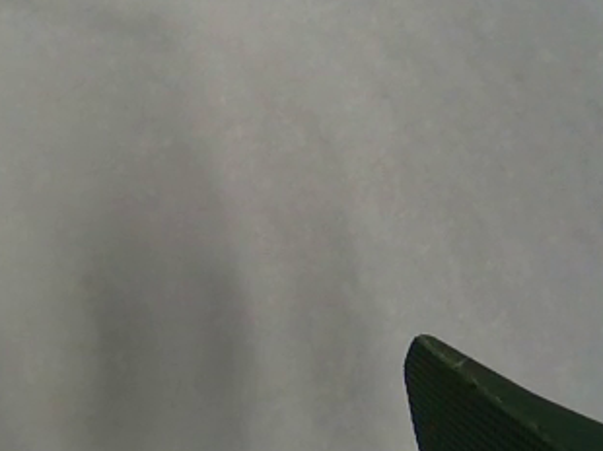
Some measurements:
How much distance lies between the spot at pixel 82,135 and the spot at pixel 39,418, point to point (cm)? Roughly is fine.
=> 8 cm
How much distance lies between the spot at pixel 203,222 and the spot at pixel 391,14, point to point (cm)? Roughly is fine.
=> 8 cm
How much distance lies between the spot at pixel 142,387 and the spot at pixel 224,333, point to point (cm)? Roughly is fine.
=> 3 cm
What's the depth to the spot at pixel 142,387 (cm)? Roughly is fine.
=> 21 cm
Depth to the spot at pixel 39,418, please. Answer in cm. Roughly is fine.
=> 21 cm
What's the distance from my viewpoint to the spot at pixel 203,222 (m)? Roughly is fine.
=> 0.21 m
